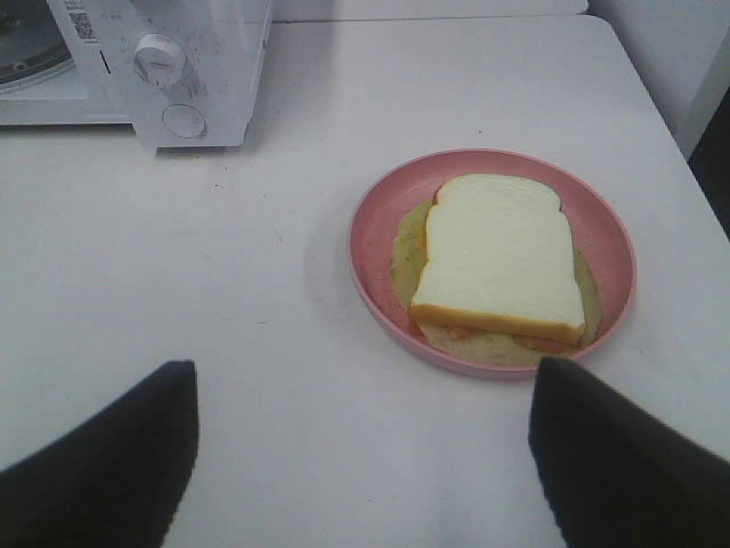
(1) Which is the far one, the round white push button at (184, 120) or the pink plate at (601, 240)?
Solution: The round white push button.
